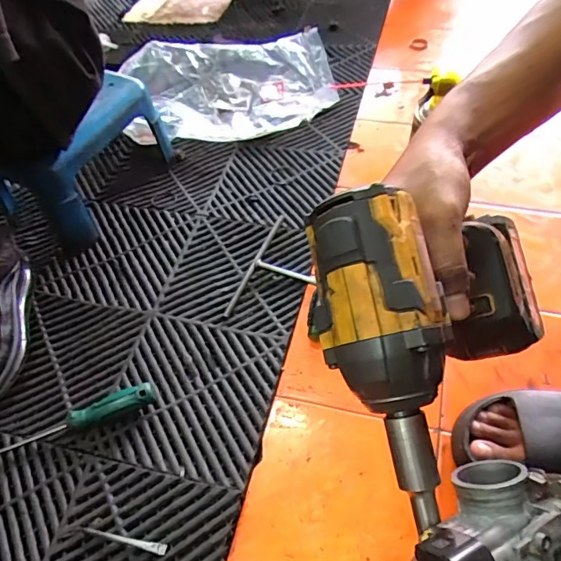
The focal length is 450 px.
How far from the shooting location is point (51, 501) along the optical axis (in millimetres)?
494

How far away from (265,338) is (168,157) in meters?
0.460

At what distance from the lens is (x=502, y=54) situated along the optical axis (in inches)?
12.97

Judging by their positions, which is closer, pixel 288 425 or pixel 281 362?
pixel 288 425

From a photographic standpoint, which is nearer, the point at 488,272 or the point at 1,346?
the point at 488,272

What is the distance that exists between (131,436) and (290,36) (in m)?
0.859

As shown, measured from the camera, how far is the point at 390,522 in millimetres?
453

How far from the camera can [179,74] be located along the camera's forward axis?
39.85 inches

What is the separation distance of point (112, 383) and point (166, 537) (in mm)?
212

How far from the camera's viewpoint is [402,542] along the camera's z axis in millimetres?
440

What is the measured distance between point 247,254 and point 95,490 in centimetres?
39.0

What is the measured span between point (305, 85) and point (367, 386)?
3.081ft

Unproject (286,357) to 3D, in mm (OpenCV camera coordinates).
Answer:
(8, 103, 587)

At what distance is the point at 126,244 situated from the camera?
2.463ft

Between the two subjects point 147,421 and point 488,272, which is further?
point 147,421

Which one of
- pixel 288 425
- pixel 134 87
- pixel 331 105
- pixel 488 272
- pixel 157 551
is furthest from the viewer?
pixel 331 105

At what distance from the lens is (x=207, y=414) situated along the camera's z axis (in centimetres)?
55.1

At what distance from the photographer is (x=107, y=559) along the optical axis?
45.4 centimetres

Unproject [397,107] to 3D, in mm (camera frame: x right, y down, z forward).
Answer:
(236, -344, 947)

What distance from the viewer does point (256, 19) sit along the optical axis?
4.213ft

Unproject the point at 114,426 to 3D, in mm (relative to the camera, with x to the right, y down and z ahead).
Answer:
(-204, 180, 541)

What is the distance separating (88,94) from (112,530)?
0.526 metres

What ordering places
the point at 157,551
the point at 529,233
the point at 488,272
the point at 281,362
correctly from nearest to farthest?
the point at 488,272 → the point at 157,551 → the point at 281,362 → the point at 529,233
